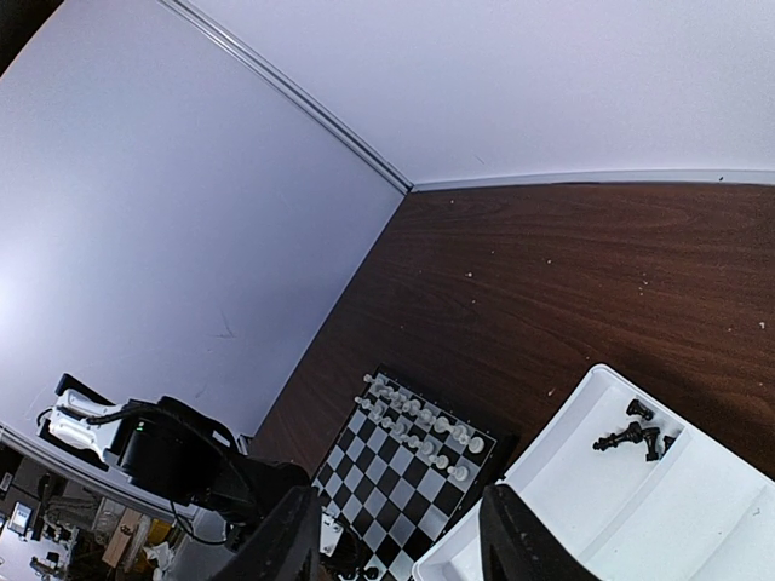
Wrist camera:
The white divided tray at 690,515 sits 28.8 centimetres from the gripper's fingertips.
The black chessman at 633,435 lies ahead of the gripper tips, along the gripper axis, by 15.6 centimetres.
Centering the tool tip on the black chessman at 633,435 calls for a sideways translation of 20.1 centimetres right.
